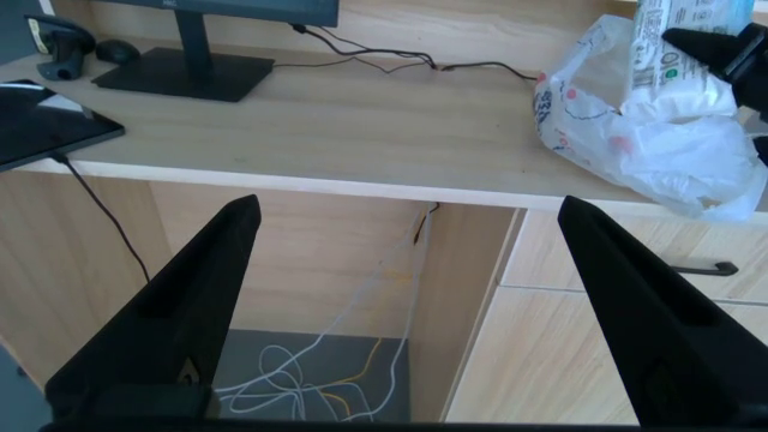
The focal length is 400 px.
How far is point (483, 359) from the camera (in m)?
0.655
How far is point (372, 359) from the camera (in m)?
1.324
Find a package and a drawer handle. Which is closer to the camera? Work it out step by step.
Package: at (689, 163), depth ≈ 41.0 cm
Drawer handle: at (726, 269), depth ≈ 51.7 cm
Depths: 41.0 < 51.7
Closer to the camera: package
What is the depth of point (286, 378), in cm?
126.4
